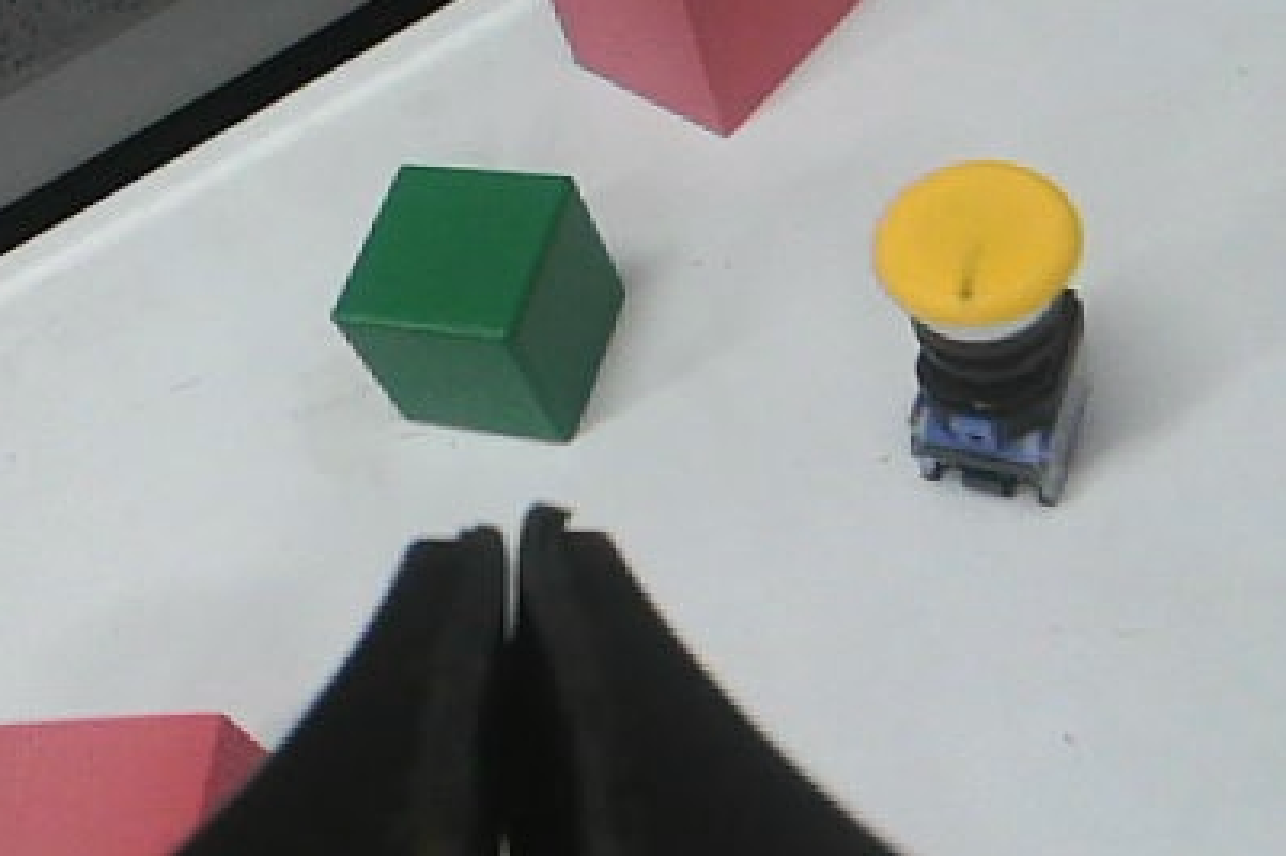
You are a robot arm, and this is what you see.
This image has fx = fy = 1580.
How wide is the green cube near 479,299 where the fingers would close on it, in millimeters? 66 millimeters
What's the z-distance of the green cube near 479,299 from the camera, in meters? 0.359 meters
